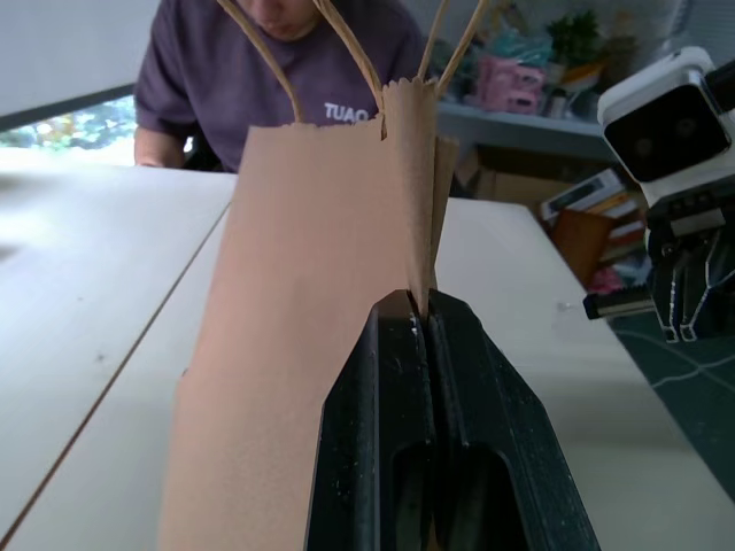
Is the spot at pixel column 70, row 413 more than 520 millimetres from where the picture was taken? Answer yes or no.
no
Which is further off, the spot at pixel column 87, row 98 or the spot at pixel column 60, row 348?
the spot at pixel column 87, row 98
Compute the depth of the spot at pixel column 701, row 224 in camera coordinates. Roughly is fine. Don't use digits.
one hundred eighty-five millimetres
What's the distance to the spot at pixel column 187, row 134 from the camera position? Roughly is fine. Don't use digits.
eight hundred ninety-three millimetres
Estimate the camera's range to the spot at pixel column 190, row 300. Roughly is fine. Don't use digits.
three hundred seventy-seven millimetres
How far is the spot at pixel column 87, row 98 from the spot at pixel column 164, row 107? Roughly is fine. Don't use digits.
three hundred sixteen millimetres
Please tell me the depth of the spot at pixel column 164, row 107 as seen from the camera. Roughly is fine. Don't use digits.
eight hundred forty-six millimetres
how far away is the spot at pixel column 187, row 134 from the spot at pixel column 190, row 300
Roughly is fine. Don't use digits.
six hundred thirty-two millimetres
